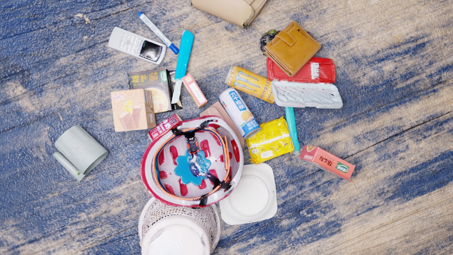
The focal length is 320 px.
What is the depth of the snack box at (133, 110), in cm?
79.3
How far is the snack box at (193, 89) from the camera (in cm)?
81.7
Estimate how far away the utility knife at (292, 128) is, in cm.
91.2
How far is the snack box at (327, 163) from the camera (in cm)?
86.3
